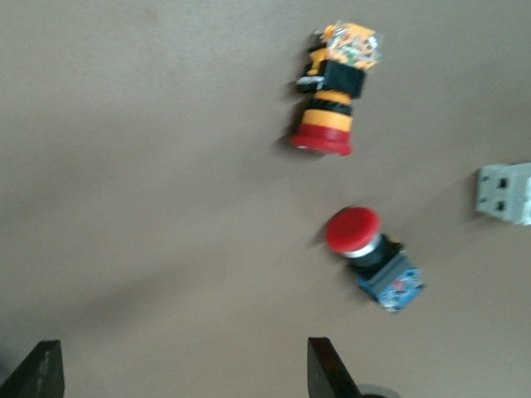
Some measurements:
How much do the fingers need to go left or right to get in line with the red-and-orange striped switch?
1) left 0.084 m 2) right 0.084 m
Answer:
2) right 0.084 m
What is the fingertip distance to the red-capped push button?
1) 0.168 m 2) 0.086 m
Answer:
1) 0.168 m
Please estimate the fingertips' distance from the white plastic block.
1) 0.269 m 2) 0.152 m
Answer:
1) 0.269 m
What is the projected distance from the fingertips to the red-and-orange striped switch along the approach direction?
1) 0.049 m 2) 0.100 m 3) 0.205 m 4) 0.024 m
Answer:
2) 0.100 m
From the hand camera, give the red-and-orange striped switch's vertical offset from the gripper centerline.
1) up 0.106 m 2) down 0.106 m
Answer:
1) up 0.106 m
